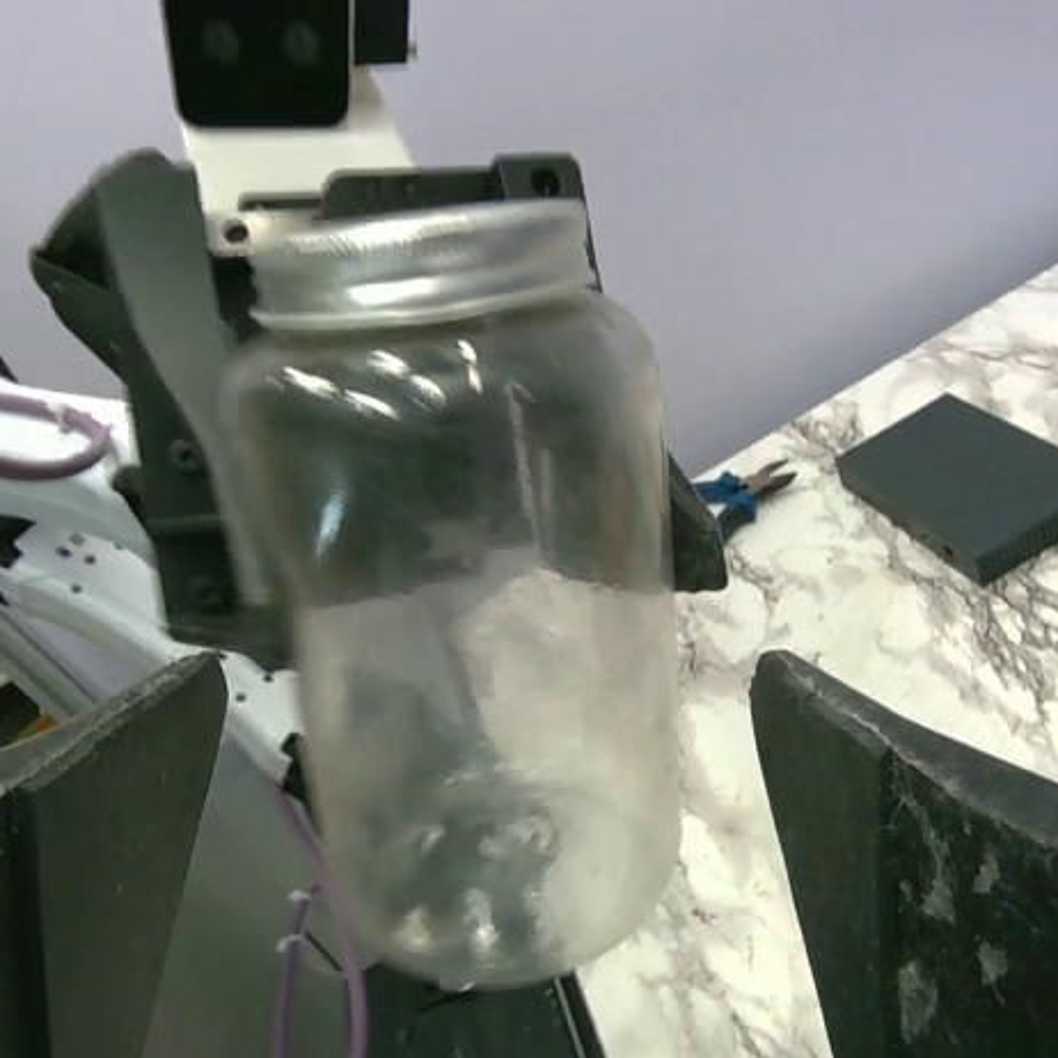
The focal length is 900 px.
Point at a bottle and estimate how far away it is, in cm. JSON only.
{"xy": [438, 447], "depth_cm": 12.7}
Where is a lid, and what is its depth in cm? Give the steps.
Position in the image: (454, 262)
Edges: (256, 287), (583, 247)
Size in pixels = √((583 - 256)² + (287 - 247)²) = 329 px
True size ≈ 5.0 cm
Distance = focal length · true size / size in pixels = 900 · 5.0 / 329 = 13.7 cm
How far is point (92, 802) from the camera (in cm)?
10.5
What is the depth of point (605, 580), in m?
0.140
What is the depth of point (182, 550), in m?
0.194
